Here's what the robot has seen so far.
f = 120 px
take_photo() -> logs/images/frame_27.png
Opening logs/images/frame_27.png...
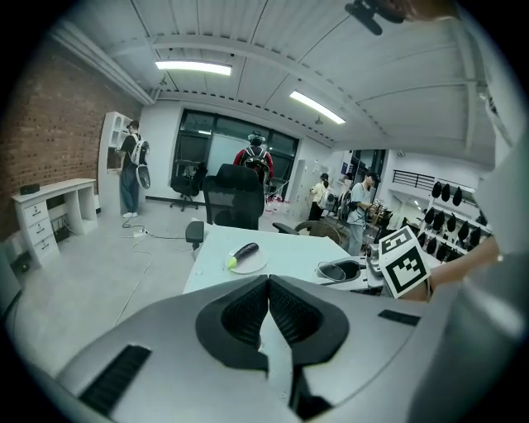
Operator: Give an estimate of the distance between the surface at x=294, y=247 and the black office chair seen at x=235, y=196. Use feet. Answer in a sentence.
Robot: Between the surface at x=294, y=247 and the black office chair seen at x=235, y=196, the distance is 2.0 ft.
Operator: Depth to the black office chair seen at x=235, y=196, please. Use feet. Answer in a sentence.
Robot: The z-distance from the camera to the black office chair seen at x=235, y=196 is 3.2 ft.
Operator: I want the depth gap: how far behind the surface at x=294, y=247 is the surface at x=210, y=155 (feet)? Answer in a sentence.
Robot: Behind the surface at x=294, y=247, at a greater camera distance, sits the surface at x=210, y=155, by 8.2 ft.
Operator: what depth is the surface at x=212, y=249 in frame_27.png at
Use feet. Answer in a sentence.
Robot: The surface at x=212, y=249 in frame_27.png lies at roughly 1.4 ft from the camera.
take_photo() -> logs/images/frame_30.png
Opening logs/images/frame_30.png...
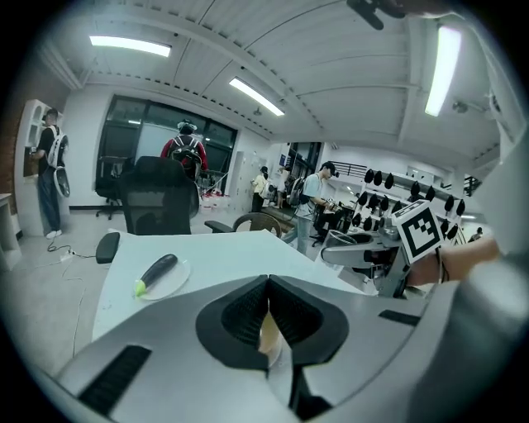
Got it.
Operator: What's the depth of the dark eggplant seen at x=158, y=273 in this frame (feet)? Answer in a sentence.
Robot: Along the camera's viewing axis, the dark eggplant seen at x=158, y=273 is 0.8 ft out.
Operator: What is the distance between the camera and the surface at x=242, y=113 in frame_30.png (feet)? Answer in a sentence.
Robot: The estimated depth of the surface at x=242, y=113 in frame_30.png from the camera is 9.3 ft.
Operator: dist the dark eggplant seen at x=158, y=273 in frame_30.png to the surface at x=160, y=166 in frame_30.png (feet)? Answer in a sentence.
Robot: The distance separating the dark eggplant seen at x=158, y=273 in frame_30.png and the surface at x=160, y=166 in frame_30.png is roughly 2.4 ft.
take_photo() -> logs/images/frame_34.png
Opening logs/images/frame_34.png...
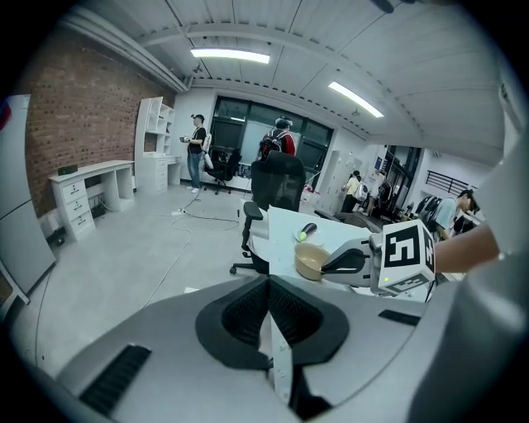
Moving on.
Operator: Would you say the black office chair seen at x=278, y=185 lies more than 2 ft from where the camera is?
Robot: yes
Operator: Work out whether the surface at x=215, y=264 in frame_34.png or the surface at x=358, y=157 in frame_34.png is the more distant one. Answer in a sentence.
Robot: In terms of distance to the camera, between the surface at x=215, y=264 in frame_34.png and the surface at x=358, y=157 in frame_34.png the larger belongs to the surface at x=358, y=157 in frame_34.png.
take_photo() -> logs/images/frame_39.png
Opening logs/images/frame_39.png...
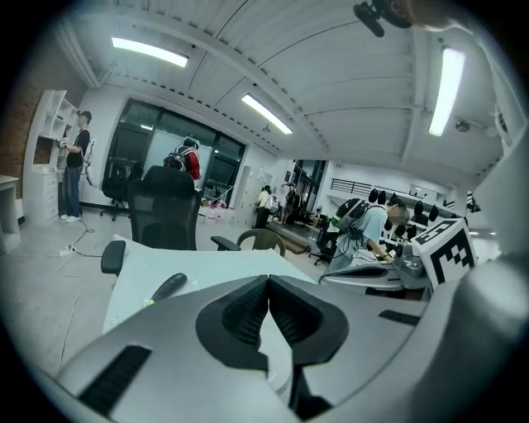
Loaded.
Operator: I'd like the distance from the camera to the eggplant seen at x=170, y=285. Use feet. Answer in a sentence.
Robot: From where the picture was taken, the eggplant seen at x=170, y=285 is about 0.8 ft away.
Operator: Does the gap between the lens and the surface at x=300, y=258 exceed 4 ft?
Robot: yes
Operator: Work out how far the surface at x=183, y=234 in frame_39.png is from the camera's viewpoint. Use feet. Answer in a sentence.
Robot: The camera is separated from the surface at x=183, y=234 in frame_39.png by 2.6 ft.
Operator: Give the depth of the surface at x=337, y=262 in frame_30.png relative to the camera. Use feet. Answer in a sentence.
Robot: From where the picture was taken, the surface at x=337, y=262 in frame_30.png is about 0.6 ft away.
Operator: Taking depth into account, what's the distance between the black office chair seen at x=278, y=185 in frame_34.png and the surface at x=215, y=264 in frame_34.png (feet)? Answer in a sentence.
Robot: The surface at x=215, y=264 in frame_34.png lies at a distance from the black office chair seen at x=278, y=185 in frame_34.png of about 3.0 ft.
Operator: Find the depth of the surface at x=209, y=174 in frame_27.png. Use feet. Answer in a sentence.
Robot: Relative to the camera, the surface at x=209, y=174 in frame_27.png sits at a depth of 10.6 ft.
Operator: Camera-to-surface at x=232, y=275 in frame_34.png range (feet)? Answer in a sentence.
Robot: Relative to the camera, the surface at x=232, y=275 in frame_34.png sits at a depth of 3.4 ft.
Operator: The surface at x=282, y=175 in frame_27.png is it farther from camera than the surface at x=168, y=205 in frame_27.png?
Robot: yes
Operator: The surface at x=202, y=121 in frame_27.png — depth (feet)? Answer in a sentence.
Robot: The distance from the camera to the surface at x=202, y=121 in frame_27.png is 9.0 ft.
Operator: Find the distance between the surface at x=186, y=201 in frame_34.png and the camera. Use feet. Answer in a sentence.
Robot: The estimated depth of the surface at x=186, y=201 in frame_34.png from the camera is 6.9 ft.
